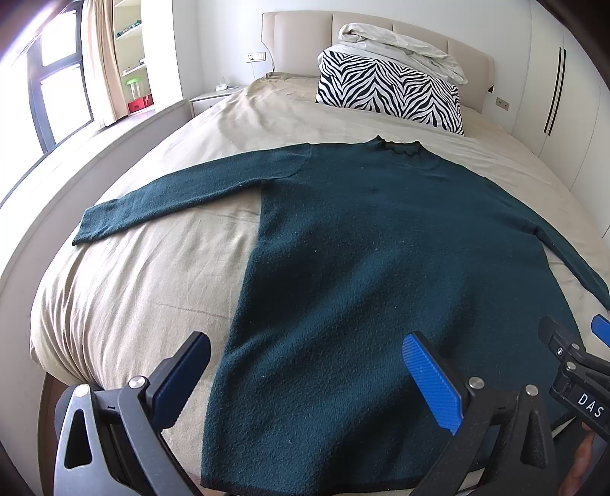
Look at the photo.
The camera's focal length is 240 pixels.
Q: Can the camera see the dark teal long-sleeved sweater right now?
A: Yes.
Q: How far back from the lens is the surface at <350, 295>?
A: About 22.0 cm.
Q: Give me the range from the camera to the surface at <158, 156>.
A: About 43.9 cm.
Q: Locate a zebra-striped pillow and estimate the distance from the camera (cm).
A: <389, 95>, 64.5 cm
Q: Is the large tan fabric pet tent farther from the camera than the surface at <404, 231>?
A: This photo doesn't show any large tan fabric pet tent.
